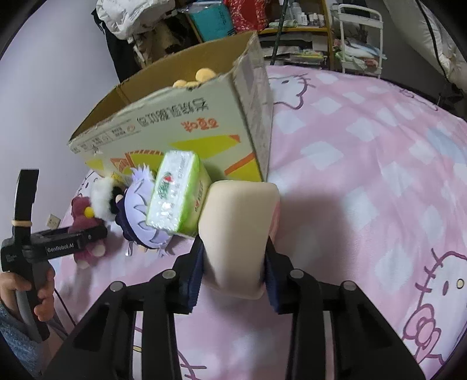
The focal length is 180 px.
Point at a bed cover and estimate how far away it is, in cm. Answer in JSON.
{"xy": [364, 175], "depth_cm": 14.4}
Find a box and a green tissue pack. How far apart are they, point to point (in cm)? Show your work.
Box: pixel (190, 123), depth ~ 10.7 cm
Green tissue pack: pixel (176, 194), depth ~ 10.5 cm
Gap across the image ~ 4.6 cm
Depth gap = 10.7 - 10.5 = 0.2 cm
Straight-line distance = sqrt(gap across the image**2 + depth gap**2) = sqrt(4.6**2 + 0.2**2) = 4.6 cm
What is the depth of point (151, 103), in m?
0.093
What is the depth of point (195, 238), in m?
0.116
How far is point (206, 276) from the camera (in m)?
0.101
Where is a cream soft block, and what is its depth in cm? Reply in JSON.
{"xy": [238, 233], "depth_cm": 10.3}
